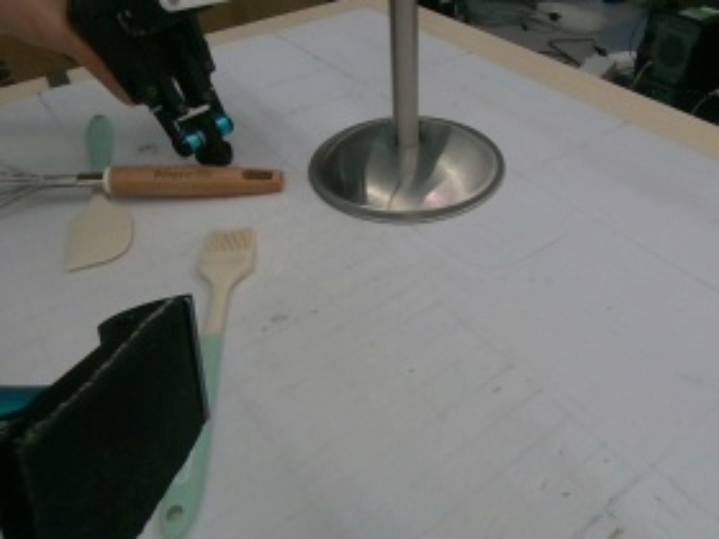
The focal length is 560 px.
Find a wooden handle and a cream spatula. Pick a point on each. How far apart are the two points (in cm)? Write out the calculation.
Wooden handle: at (191, 180), depth: about 38.7 cm
Cream spatula: at (98, 237), depth: about 36.9 cm
Gap in the image plane: about 6.9 cm
Depth gap = 38.7 - 36.9 = 1.8 cm
Straight-line distance = sqrt(gap in the image plane^2 + depth gap^2) = sqrt(6.9^2 + 1.8^2) = 7.1 cm
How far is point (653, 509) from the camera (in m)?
0.23
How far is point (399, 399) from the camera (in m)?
0.27
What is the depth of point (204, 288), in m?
0.33
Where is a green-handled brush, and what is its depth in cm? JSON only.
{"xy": [211, 319], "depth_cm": 30.9}
